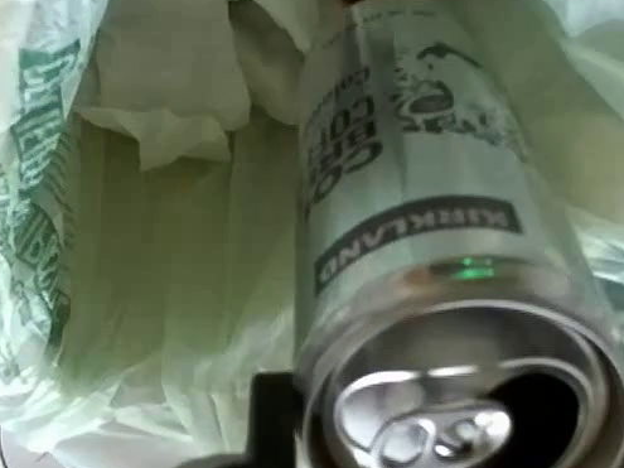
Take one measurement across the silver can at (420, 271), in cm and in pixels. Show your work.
Actual size ≈ 4.9 cm
Edge pixels: (298, 305), (571, 231)
Apparent size = √((571 − 298)² + (305 − 231)²) = 283 px
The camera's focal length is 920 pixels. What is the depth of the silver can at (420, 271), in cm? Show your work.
Distance = focal length × actual size / apparent size = 920 × 4.9 / 283 = 15.9 cm
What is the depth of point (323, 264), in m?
0.163
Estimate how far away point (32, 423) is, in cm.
32.8
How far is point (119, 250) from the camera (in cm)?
36.5
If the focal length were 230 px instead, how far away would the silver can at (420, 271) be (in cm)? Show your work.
Distance = focal length × actual size / apparent size = 230 × 4.9 / 283 = 4.0 cm
